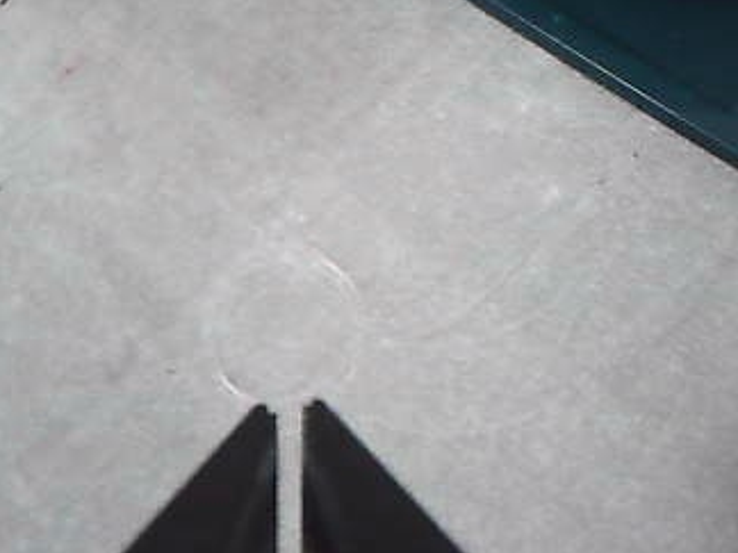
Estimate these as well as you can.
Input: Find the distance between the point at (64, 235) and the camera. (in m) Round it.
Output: Depth: 0.35 m.
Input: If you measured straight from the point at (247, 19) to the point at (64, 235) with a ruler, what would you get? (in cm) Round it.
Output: Roughly 10 cm.
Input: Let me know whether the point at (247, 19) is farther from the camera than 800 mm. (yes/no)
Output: No.
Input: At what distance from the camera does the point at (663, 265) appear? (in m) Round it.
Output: Approximately 0.32 m.
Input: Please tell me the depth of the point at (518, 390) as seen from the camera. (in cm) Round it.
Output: It's roughly 32 cm from the lens.
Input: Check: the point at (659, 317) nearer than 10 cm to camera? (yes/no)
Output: No.
